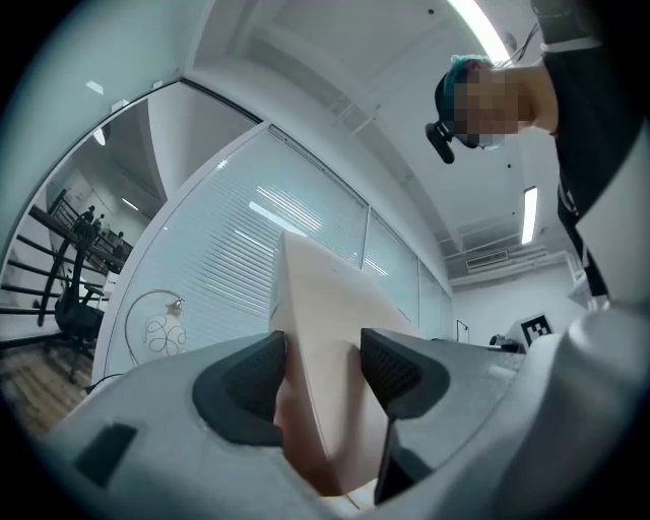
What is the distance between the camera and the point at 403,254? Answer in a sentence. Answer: The distance between the lens and the point at 403,254 is 1.62 m.
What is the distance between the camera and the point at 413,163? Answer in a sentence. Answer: The distance between the lens and the point at 413,163 is 1.71 m.
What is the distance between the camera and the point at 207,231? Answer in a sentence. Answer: The distance between the lens and the point at 207,231 is 0.56 m.
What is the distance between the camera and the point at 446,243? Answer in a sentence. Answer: The distance between the lens and the point at 446,243 is 2.79 m.
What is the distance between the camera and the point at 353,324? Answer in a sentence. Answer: The distance between the lens and the point at 353,324 is 0.12 m.
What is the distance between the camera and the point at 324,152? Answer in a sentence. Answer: The distance between the lens and the point at 324,152 is 1.17 m.
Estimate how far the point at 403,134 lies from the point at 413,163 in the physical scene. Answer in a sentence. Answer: The direct distance between the point at 413,163 and the point at 403,134 works out to 0.41 m.
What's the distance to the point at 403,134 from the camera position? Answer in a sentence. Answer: From the lens, the point at 403,134 is about 1.46 m away.
